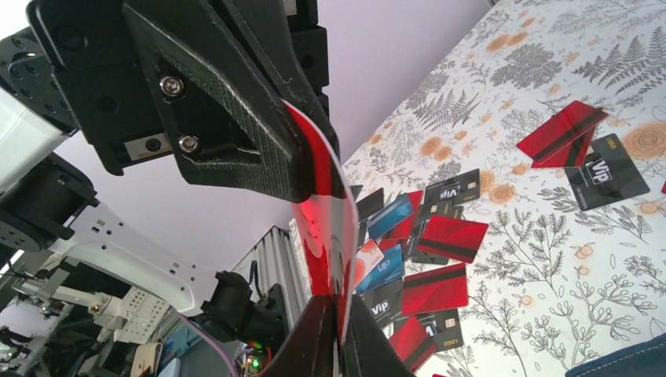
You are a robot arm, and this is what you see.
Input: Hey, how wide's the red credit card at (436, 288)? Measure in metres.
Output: about 0.048 m
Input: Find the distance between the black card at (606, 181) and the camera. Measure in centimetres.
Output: about 32.9 cm
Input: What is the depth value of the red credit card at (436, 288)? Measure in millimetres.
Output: about 398 mm
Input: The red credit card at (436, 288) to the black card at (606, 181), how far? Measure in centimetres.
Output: about 20.6 cm
